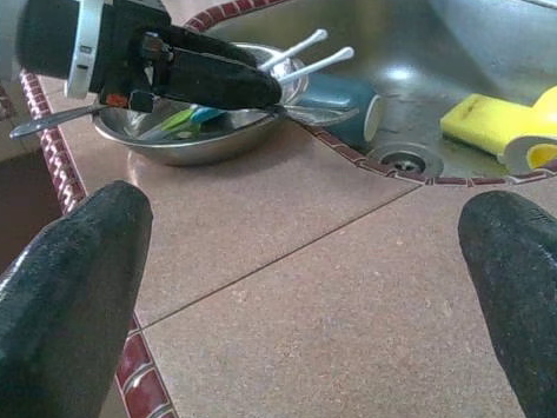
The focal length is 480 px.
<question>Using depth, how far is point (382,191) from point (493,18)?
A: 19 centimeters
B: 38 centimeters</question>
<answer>B</answer>
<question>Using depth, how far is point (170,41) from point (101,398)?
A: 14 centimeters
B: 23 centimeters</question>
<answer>B</answer>
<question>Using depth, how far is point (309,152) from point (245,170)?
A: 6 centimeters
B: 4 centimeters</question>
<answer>B</answer>
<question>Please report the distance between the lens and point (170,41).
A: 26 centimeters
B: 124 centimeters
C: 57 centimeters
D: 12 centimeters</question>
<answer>A</answer>
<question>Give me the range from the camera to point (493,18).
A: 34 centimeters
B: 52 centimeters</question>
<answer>B</answer>
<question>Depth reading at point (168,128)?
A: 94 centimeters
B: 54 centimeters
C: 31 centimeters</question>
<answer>C</answer>
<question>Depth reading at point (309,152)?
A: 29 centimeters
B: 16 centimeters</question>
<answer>A</answer>
